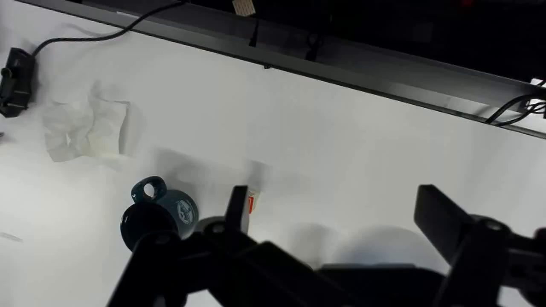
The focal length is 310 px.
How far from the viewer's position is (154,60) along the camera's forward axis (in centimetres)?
56.1

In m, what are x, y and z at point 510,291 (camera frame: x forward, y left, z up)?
(0.517, -0.389, -0.225)

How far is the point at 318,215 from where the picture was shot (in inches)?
21.72

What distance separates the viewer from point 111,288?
668 mm

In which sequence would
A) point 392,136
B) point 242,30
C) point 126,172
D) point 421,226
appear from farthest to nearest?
point 242,30
point 126,172
point 392,136
point 421,226

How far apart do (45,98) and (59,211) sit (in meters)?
0.23

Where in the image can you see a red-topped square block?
[252, 201]

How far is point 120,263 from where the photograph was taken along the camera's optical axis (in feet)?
2.14

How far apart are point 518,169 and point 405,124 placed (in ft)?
0.59

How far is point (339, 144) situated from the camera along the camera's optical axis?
524 millimetres

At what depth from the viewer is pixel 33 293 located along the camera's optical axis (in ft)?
2.34

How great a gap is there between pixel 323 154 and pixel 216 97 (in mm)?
211

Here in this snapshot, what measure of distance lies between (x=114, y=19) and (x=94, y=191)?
0.34 meters

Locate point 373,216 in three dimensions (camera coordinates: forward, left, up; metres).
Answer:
(0.533, -0.168, -0.105)

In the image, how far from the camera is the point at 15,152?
0.66m

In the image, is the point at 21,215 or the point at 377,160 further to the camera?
the point at 21,215

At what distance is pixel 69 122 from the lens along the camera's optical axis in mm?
594

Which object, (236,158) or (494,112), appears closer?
(236,158)
